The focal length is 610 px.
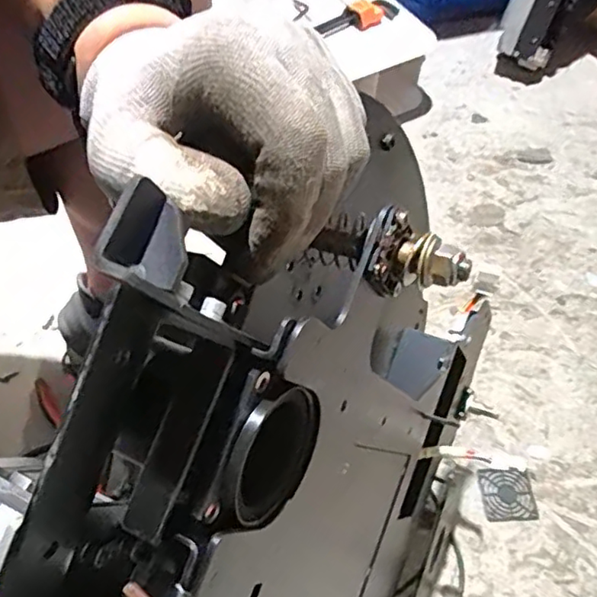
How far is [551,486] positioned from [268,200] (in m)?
0.653

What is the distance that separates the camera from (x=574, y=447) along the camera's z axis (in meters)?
0.739

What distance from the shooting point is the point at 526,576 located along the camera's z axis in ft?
2.137

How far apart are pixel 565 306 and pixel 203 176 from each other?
0.798m

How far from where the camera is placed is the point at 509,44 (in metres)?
1.189

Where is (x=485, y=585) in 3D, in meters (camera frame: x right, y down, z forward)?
(0.202, 0.311, 0.642)

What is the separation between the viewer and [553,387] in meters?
0.788

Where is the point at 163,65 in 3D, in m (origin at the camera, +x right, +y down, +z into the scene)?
(-0.044, -0.076, 0.202)

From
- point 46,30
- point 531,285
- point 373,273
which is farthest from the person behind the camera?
point 531,285

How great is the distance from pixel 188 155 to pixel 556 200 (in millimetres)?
926

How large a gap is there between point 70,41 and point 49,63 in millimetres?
17

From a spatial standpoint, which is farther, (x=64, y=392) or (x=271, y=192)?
(x=64, y=392)

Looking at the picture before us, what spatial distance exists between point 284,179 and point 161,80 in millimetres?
55

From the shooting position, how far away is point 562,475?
28.29 inches

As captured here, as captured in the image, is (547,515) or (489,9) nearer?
(547,515)

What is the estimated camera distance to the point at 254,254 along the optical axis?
21.0 cm

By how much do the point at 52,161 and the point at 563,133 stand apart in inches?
35.88

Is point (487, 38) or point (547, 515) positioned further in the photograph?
point (487, 38)

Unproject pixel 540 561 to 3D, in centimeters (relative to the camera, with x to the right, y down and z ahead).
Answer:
(26.8, 29.3, 66.1)

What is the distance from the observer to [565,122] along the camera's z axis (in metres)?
1.084

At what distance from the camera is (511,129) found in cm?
109.0

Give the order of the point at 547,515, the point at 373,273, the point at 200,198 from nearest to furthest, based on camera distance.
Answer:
the point at 200,198
the point at 373,273
the point at 547,515

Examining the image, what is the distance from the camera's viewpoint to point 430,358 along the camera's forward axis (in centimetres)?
45.7
